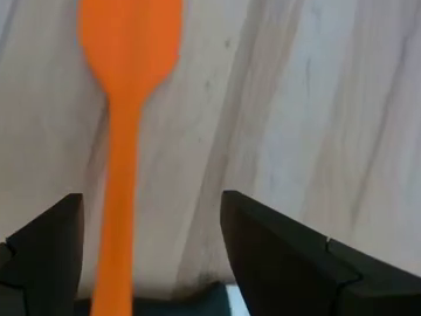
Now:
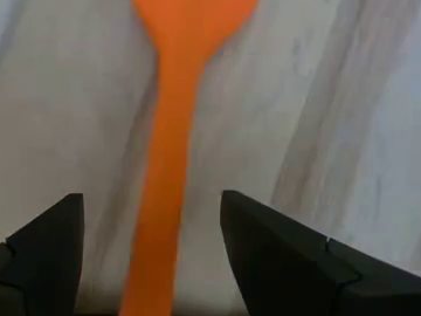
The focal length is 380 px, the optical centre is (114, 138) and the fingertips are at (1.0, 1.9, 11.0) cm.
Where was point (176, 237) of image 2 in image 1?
[131, 230]
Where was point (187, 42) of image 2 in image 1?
[129, 86]
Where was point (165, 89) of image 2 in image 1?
[115, 123]
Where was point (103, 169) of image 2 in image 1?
[69, 180]
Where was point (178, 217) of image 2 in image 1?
[132, 214]
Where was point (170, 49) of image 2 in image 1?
[117, 94]
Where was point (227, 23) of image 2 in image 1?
[158, 74]
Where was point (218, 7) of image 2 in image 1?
[149, 59]
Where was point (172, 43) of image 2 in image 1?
[119, 90]
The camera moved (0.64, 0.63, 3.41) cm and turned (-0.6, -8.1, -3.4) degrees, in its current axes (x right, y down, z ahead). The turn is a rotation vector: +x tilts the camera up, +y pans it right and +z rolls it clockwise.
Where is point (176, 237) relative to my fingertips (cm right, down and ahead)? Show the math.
Match in image 1: (131, 230)
Lens distortion: small
Corrected for the turn = (131, 230) rotated by (0.6, 8.1, 3.4) degrees = (180, 230)
Disparity in y = 230 - 237 = -7 px, too small to triangulate
Estimated depth ≈ 10.7 cm
Right of the camera = (x - centre x) · depth / focal length = (176 - 114) · 10.7 / 380 = 1.7 cm
Down from the camera = (y - centre y) · depth / focal length = (237 - 138) · 10.7 / 380 = 2.8 cm
Offset = (right, down, depth) - fingertips = (1.7, 2.8, 10.7) - (1.0, 1.9, 11.0) = (0.7, 0.9, -0.3) cm
If I closed now, would that point be between the fingertips? yes
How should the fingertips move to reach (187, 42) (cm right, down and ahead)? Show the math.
Match in image 1: (129, 86)
Lens distortion: small
Corrected for the turn = (129, 86) rotated by (0.6, 8.1, 3.4) degrees = (187, 84)
Disparity in y = 84 - 42 = 42 px
Pixels from centre = 84 - 138 = -54 px
Depth = (focal length · move down - pixels from centre · move ahead) / disparity = (380 · 0.63 - (-54) · 3.41) / 42 = (239.4 - (-184.14)) / 42 = 423.54 / 42 = 10.1 cm
Right of the camera = (x - centre x) · depth / focal length = (187 - 114) · 10.1 / 380 = 1.9 cm
Down from the camera = (y - centre y) · depth / focal length = (42 - 138) · 10.1 / 380 = -2.6 cm
Offset = (right, down, depth) - fingertips = (1.9, -2.6, 10.1) - (1.0, 1.9, 11.0) = (0.9, -4.5, -0.9) cm
If I closed now, would that point be between the fingertips? no
